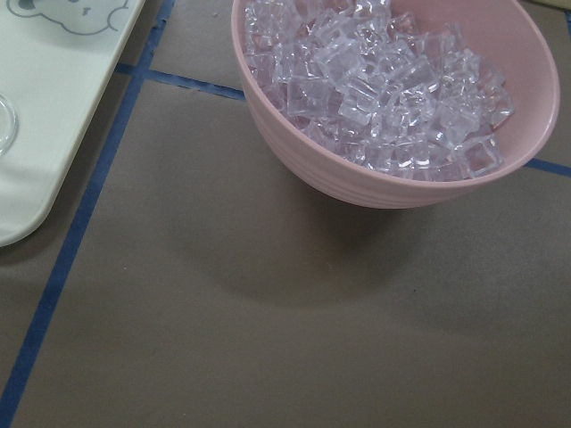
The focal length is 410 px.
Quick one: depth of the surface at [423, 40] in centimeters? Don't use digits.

thirty centimetres

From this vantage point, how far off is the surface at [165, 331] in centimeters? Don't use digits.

twenty-five centimetres

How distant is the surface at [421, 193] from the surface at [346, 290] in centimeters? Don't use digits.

nine centimetres

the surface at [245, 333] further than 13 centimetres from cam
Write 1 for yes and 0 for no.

1

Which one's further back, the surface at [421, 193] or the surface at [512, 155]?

the surface at [512, 155]

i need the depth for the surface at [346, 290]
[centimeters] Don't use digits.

twenty-eight centimetres

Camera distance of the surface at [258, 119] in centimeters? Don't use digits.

twenty-four centimetres

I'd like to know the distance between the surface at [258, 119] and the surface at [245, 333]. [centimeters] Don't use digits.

thirteen centimetres

